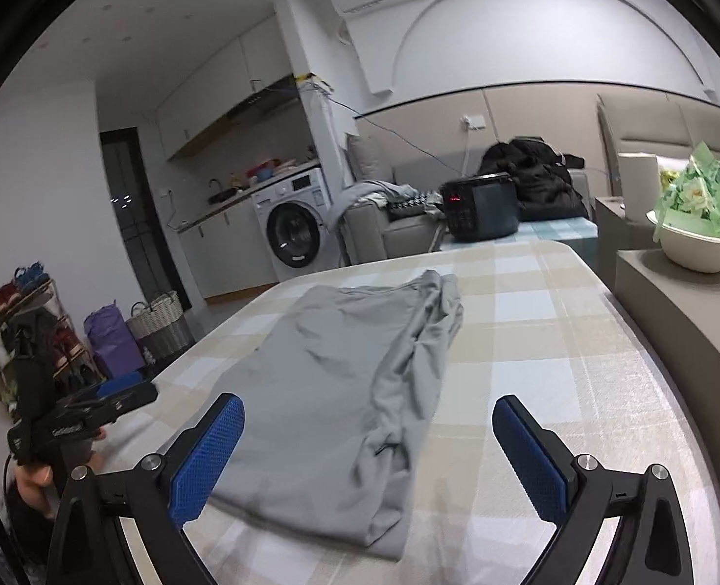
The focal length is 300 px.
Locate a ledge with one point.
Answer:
(673, 330)

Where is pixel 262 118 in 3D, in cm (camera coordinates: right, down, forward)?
(-101.7, -182.8, 262.5)

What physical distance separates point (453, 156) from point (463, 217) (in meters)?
1.648

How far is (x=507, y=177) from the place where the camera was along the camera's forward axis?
100.4cm

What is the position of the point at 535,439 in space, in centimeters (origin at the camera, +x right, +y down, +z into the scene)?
(5.3, 4.3, 7.1)

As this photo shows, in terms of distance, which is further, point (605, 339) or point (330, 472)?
point (605, 339)

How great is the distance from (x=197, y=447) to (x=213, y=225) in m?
3.156

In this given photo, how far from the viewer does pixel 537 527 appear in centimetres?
11.1

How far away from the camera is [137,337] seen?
1.546 m

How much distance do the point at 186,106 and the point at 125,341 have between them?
2597 millimetres

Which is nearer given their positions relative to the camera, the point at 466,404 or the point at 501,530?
the point at 501,530

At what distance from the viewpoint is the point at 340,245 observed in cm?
221.8

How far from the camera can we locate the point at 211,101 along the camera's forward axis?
233.5 centimetres

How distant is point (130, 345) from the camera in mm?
1483

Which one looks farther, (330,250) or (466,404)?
(330,250)

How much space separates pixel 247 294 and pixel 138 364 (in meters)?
1.537

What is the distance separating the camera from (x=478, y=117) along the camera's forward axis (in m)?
2.167

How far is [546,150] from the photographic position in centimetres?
153.8

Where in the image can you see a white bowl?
[698, 246]
